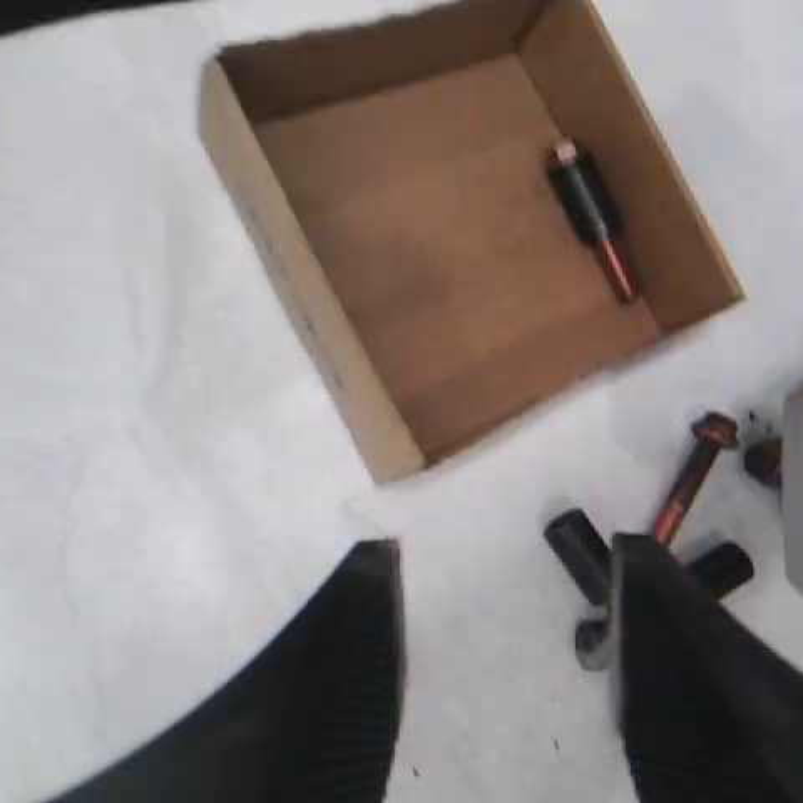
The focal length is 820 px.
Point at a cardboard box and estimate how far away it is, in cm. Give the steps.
Pixel: (378, 149)
Opposite edges: (275, 284), (637, 96)
Span in pixels = sqrt((637 - 275)**2 + (284 - 96)**2) = 408 px
Physical span ~ 15.3 cm
Distance = focal length * physical span / span in pixels = 820 * 15.3 / 408 = 30.8 cm
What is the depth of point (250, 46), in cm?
26.2
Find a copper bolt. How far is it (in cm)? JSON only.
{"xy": [716, 430], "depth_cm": 34.0}
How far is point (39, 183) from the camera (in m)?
0.29
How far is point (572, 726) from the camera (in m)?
0.31
